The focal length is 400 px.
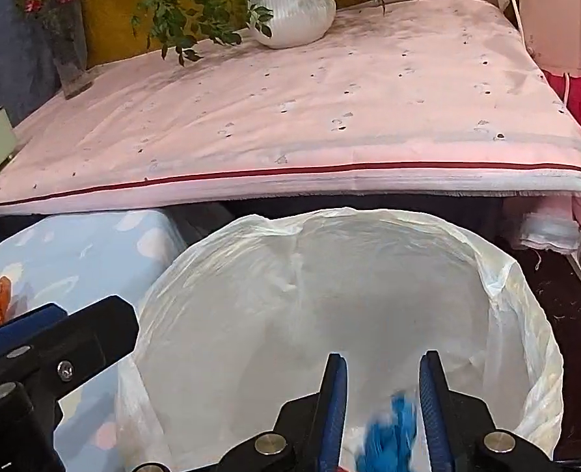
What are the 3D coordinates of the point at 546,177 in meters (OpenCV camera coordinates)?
(0.182, -0.047, 0.247)

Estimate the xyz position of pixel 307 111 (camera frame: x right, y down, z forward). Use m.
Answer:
(0.014, -0.128, 0.404)

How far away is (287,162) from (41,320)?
23.9 cm

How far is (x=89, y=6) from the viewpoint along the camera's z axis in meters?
0.980

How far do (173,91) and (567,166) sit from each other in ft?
1.890

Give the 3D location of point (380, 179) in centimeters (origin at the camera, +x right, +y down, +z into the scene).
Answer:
(6.9, -4.4, 30.4)

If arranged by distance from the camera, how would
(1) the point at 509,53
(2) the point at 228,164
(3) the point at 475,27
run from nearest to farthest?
(2) the point at 228,164 < (1) the point at 509,53 < (3) the point at 475,27

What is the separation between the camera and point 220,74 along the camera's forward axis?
0.626 metres

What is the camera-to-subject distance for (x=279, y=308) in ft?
1.067

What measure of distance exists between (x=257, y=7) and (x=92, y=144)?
1.113ft

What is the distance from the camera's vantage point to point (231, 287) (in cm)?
29.4

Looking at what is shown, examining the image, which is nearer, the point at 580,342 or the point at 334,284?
the point at 334,284

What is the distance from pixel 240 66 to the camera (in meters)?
0.633

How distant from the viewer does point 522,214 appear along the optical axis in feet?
0.960

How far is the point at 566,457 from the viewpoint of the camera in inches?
12.91

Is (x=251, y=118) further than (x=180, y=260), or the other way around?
(x=251, y=118)

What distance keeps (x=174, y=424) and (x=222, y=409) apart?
0.074 metres

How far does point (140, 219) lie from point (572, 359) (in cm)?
53.9

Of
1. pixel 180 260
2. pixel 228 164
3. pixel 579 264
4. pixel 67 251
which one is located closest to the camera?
pixel 180 260

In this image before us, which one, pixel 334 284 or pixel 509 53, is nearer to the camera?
pixel 334 284

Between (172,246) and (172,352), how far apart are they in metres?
0.149

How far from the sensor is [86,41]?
3.536 ft

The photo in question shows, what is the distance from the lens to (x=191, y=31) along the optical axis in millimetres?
623
